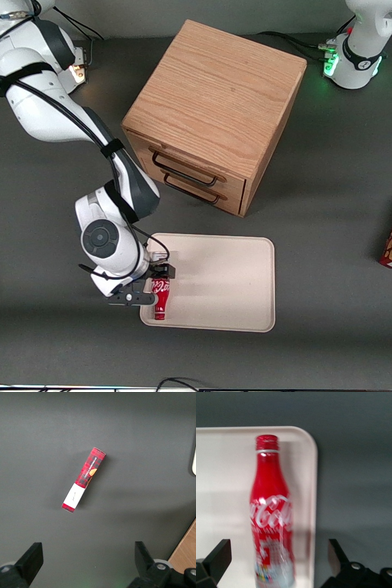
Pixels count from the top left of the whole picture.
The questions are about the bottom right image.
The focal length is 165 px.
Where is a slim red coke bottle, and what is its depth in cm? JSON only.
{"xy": [270, 515], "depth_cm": 18.7}
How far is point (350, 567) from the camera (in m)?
0.094
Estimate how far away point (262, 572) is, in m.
0.194
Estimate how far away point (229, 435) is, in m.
0.237
